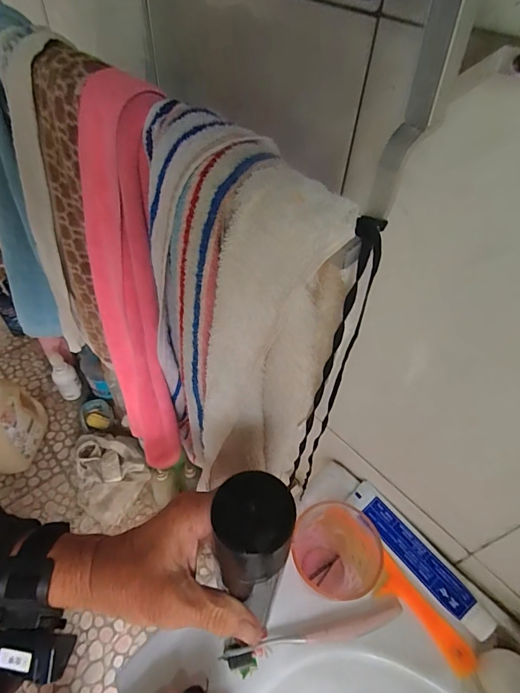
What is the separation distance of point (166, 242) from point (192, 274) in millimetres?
30

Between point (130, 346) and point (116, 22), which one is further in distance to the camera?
point (116, 22)

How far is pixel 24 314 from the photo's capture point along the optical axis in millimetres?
591

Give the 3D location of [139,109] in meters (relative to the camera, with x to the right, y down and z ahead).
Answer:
(-0.078, -0.153, 0.260)

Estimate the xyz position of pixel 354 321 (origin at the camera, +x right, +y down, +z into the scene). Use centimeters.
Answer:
(6.0, -1.6, 25.4)

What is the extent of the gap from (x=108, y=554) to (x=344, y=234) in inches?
11.28

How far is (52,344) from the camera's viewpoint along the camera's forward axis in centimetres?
146.9

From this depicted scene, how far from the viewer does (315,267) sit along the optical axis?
0.638 feet

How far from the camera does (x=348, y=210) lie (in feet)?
0.64

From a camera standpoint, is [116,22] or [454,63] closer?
[454,63]

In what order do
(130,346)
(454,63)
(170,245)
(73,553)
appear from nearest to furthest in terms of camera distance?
(454,63) → (170,245) → (73,553) → (130,346)

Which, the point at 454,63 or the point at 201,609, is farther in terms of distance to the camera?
the point at 201,609

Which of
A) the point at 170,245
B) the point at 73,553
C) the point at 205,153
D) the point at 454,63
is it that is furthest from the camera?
the point at 73,553

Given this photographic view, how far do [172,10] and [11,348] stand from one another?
1603mm

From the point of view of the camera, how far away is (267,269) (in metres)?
0.21

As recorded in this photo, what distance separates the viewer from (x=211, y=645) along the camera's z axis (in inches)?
15.80

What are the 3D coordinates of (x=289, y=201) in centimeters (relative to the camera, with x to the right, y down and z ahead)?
(1.5, -7.3, 20.3)

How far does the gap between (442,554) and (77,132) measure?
1.794 feet

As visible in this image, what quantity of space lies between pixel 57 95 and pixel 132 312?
0.18m

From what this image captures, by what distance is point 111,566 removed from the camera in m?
0.30

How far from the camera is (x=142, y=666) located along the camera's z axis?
1.289ft

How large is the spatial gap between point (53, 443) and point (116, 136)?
1.34 meters

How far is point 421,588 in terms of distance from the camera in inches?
17.21
